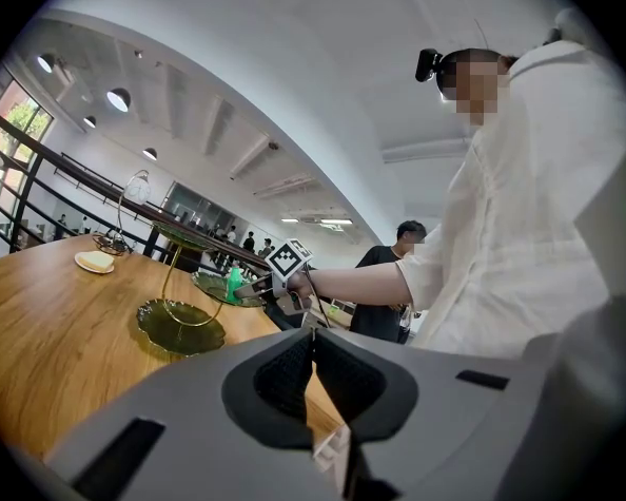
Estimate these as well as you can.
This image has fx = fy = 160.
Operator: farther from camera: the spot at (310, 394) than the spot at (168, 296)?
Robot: nope
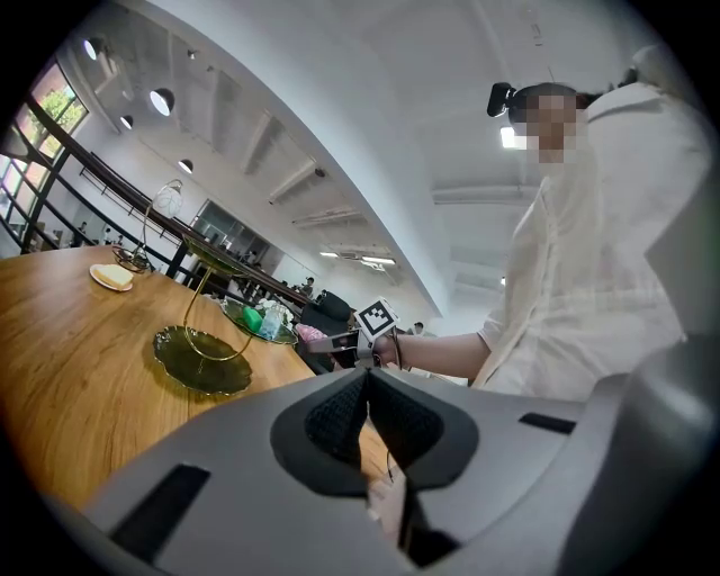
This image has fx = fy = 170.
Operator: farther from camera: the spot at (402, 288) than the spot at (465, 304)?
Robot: yep
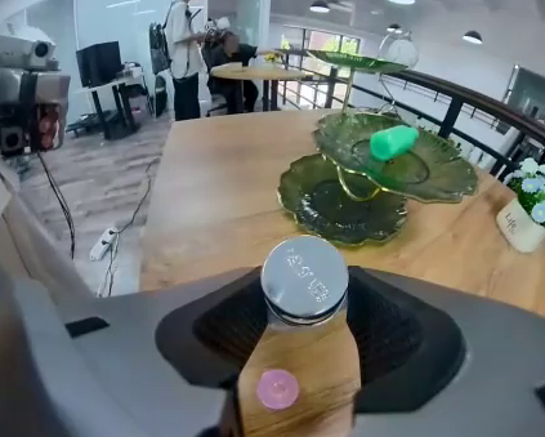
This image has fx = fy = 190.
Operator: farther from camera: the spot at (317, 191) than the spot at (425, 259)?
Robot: yep
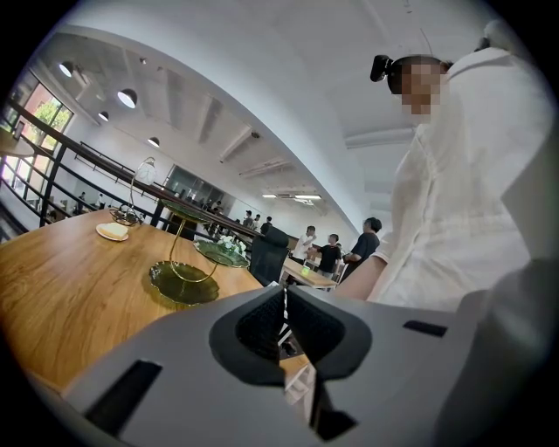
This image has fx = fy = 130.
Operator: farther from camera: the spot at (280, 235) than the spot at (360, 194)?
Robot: nope
